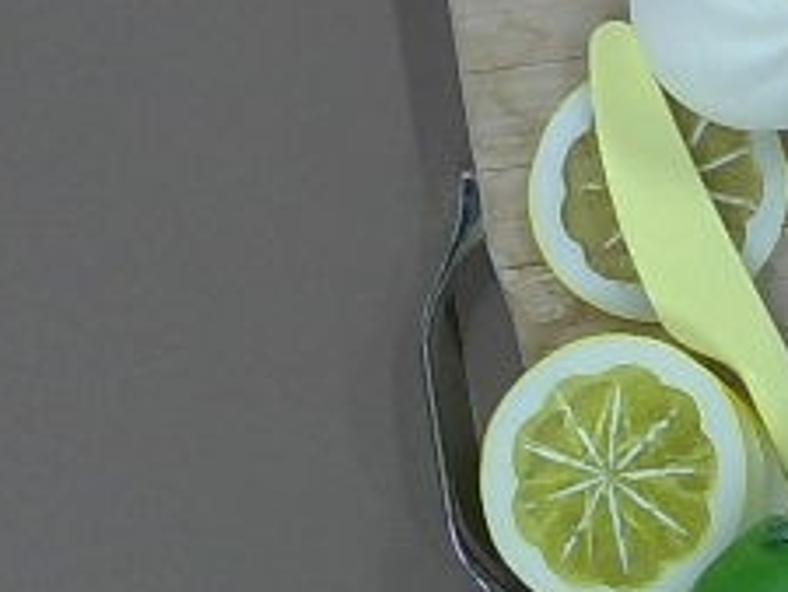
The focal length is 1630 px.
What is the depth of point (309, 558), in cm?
36.7
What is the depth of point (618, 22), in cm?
35.8
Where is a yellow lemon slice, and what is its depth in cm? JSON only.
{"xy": [614, 457], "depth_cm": 34.3}
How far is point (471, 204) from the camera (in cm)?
36.9
